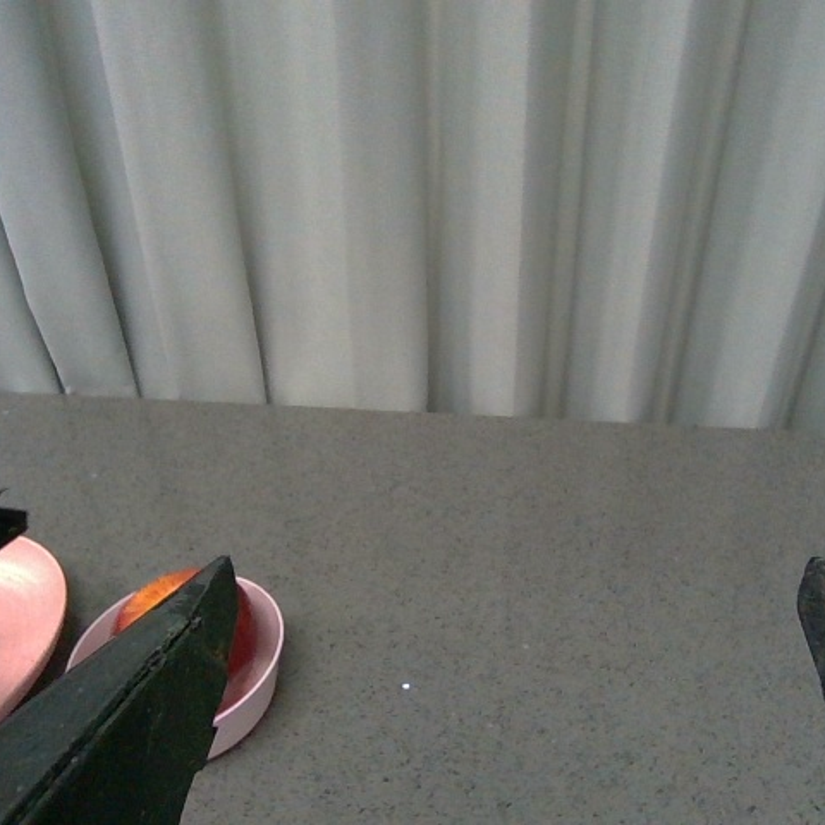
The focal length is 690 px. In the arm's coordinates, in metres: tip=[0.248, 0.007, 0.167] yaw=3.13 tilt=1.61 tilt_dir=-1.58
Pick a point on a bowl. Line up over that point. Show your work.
Bowl: at (253, 662)
Spot straight below the gripper: below the picture
Offset right in the picture ≈ -0.135 m
Offset up in the picture ≈ 0.221 m
Picture right, in the arm's axes = (cos(yaw), sin(yaw)) = (cos(3.13), sin(3.13)) = (-1.000, 0.012)
Picture up, in the arm's axes = (-sin(yaw), cos(yaw)) = (-0.012, -1.000)
Move = offset right × picture right + offset up × picture up = -0.135 × (-1.000, 0.012) + 0.221 × (-0.012, -1.000) = (0.132, -0.223) m
New position = tip + move = (0.248, 0.007) + (0.132, -0.223) = (0.380, -0.216) m
Length of the move = √(0.132² + (-0.223)²) = 0.259 m
Lined up before the move (within 0.02 m)? 0.259 ≥ 0.02, so no
